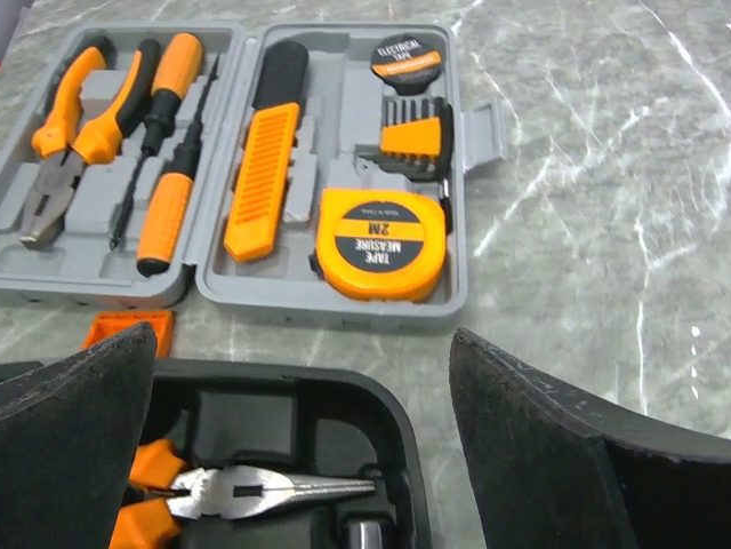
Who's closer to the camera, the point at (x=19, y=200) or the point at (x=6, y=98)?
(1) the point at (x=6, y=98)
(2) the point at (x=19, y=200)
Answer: 2
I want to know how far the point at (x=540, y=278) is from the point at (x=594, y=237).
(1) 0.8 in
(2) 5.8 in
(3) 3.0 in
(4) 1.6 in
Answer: 4
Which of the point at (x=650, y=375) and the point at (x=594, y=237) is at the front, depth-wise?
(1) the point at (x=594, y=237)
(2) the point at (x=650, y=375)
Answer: 2
